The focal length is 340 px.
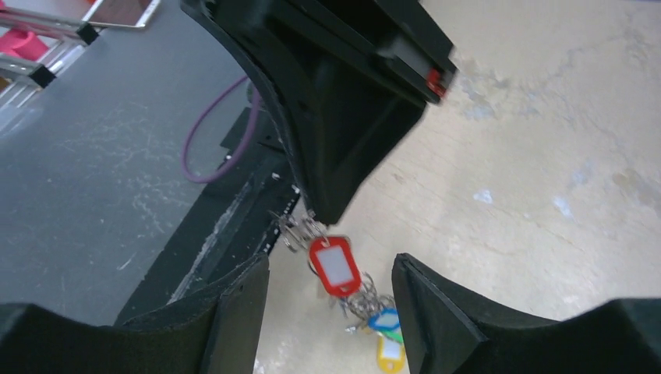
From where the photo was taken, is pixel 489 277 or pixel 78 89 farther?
pixel 78 89

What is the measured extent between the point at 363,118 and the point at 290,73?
53mm

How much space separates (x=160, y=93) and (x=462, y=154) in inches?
16.85

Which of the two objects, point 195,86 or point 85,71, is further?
point 85,71

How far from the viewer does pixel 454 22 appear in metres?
0.47

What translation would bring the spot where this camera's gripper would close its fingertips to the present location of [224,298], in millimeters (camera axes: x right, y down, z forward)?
(-28, 2, -59)

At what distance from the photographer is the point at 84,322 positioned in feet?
1.12

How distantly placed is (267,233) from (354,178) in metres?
0.21

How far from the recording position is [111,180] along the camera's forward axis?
0.43 m

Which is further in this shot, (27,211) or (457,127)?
(27,211)

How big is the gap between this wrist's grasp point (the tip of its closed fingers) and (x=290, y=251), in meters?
0.21

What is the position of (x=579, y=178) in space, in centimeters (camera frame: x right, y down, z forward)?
(23.8, -1.3, 32.8)

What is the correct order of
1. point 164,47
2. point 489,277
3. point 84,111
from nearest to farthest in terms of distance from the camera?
point 489,277, point 84,111, point 164,47

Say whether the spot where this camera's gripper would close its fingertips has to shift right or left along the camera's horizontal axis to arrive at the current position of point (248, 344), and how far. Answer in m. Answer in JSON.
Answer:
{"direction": "left", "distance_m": 0.026}

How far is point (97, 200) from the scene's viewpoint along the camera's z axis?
1.364 ft

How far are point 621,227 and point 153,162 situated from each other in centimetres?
51.1

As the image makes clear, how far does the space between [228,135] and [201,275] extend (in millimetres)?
177

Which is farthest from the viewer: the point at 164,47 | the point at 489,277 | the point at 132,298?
the point at 164,47

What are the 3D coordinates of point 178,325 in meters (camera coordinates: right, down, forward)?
(-0.031, 0.026, 0.066)

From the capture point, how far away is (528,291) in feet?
0.94

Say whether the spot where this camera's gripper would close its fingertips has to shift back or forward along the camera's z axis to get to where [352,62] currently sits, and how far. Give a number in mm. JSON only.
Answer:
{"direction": "back", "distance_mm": 31}

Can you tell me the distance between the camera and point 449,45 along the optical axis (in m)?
0.13

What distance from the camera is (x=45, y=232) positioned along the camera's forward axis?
0.41m

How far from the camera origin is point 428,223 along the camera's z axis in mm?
334

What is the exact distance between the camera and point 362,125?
0.16 metres

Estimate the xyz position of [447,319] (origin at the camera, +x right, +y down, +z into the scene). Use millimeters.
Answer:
(26, 30, 78)

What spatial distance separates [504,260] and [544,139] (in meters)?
0.14
